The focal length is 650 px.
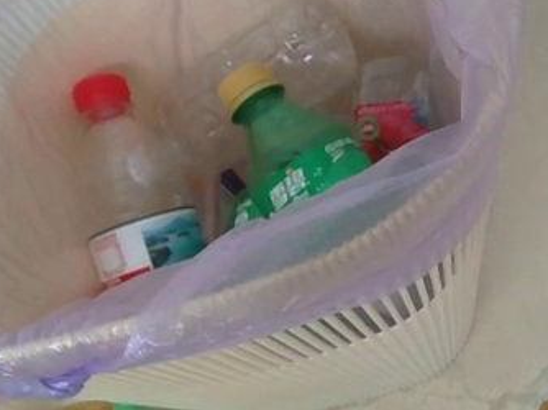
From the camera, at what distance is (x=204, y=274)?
0.487 feet

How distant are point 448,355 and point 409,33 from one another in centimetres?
18.6

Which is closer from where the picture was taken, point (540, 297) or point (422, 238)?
point (422, 238)

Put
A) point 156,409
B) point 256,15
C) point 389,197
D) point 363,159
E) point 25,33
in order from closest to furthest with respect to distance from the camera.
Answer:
point 389,197, point 363,159, point 25,33, point 256,15, point 156,409

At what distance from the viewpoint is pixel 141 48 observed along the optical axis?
39.2 cm

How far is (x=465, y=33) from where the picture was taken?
0.471 feet

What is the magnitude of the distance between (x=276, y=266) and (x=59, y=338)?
55 mm

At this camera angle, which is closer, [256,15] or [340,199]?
[340,199]

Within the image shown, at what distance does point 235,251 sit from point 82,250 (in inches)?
9.74

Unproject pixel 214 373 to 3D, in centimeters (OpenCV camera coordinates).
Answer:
(-2.1, 6.0, 23.4)

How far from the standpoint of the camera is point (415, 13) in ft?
1.098

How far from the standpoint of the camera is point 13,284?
311 mm

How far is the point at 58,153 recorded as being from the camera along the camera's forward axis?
0.375 metres

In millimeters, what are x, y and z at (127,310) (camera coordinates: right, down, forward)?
(-33, 24, 151)

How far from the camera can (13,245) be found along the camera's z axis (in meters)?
0.321

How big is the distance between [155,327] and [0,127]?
22.8 centimetres

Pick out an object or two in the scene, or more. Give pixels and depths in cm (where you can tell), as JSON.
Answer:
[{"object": "red-capped bottle", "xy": [137, 210]}, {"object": "crumpled clear bottle", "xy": [278, 46]}, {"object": "bin", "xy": [342, 333], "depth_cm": 21.9}, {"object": "green yellow-capped bottle", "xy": [294, 159], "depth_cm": 30.2}]

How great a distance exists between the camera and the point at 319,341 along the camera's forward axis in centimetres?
21.8
